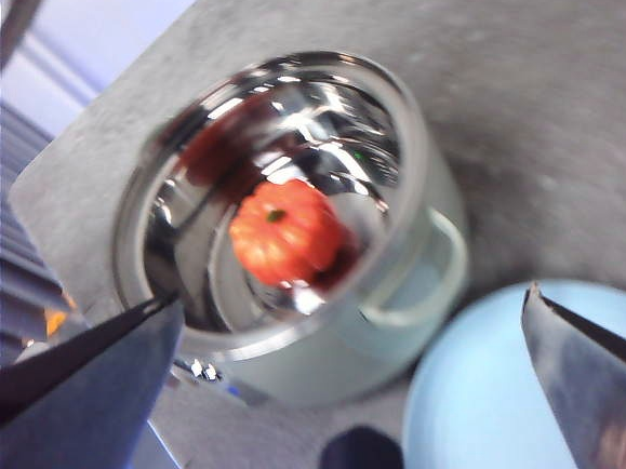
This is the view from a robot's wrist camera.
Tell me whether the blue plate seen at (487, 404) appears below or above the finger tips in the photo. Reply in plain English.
In the photo, the blue plate seen at (487, 404) is below the finger tips.
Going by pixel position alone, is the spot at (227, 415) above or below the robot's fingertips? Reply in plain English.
The spot at (227, 415) appears below the robot's fingertips in the picture.
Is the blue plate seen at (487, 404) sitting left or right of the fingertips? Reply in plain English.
Right, that's it.
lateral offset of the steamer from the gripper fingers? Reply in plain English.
4.4 centimeters right.
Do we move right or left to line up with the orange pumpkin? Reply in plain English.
The orange pumpkin? left.
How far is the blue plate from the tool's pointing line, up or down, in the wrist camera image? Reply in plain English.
Go 16.9 centimeters down.
